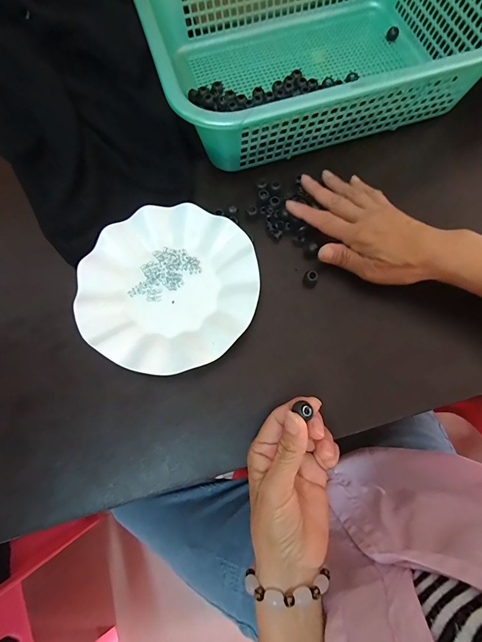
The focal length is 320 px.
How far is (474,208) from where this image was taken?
1.592 feet

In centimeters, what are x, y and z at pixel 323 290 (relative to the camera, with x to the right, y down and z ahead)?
(9.3, -3.4, 36.0)

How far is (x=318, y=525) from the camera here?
0.255 metres

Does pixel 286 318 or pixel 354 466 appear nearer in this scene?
pixel 286 318

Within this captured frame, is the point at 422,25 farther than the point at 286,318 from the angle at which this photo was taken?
Yes

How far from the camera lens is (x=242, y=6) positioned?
1.444 ft

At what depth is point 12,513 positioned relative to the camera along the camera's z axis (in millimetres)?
286

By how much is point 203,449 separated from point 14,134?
0.365 metres

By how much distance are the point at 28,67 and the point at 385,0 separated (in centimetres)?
48.9

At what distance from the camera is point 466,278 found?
300 millimetres

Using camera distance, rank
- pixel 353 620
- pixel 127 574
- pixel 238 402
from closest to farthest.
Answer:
1. pixel 353 620
2. pixel 238 402
3. pixel 127 574

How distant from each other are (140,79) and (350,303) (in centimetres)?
32.2

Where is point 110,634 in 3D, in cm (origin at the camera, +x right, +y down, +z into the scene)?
(-33.9, 81.4, 83.2)

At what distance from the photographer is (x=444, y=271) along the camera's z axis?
30.5 centimetres

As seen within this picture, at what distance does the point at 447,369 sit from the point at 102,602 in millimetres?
1171

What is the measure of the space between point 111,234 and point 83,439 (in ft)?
0.702

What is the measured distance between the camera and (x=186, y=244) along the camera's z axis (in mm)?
362

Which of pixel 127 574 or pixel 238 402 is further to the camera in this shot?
pixel 127 574

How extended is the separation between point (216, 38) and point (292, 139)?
0.774ft

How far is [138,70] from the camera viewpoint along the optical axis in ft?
1.075

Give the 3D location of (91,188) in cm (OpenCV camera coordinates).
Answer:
(-15.8, -13.9, 33.7)

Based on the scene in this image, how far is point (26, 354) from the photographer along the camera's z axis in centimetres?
33.3

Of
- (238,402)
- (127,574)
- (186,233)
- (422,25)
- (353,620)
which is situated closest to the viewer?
(353,620)
